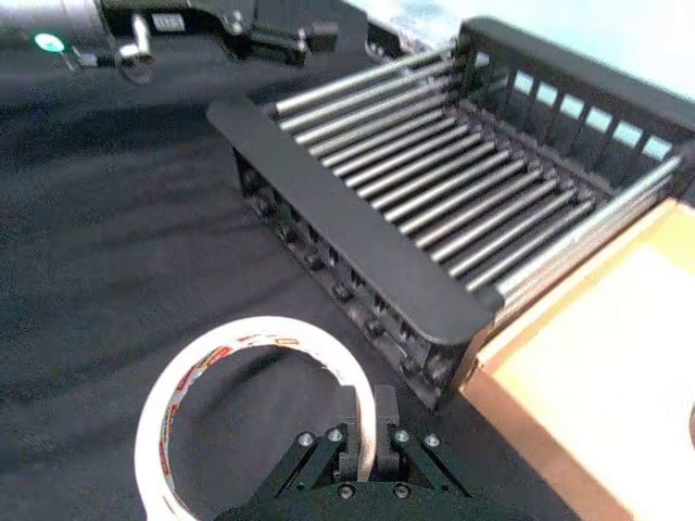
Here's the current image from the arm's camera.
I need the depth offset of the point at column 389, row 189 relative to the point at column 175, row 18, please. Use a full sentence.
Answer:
Measured from the camera, the point at column 389, row 189 sits behind the point at column 175, row 18 by 6.6 cm.
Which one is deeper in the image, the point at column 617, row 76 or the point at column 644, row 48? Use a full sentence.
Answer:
Between the point at column 644, row 48 and the point at column 617, row 76, the more distant from the lens is the point at column 644, row 48.
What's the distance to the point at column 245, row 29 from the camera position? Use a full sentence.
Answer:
The distance from the camera to the point at column 245, row 29 is 27.8 cm.
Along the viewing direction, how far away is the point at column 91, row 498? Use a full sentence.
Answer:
Measured from the camera, the point at column 91, row 498 is 20.4 cm away.
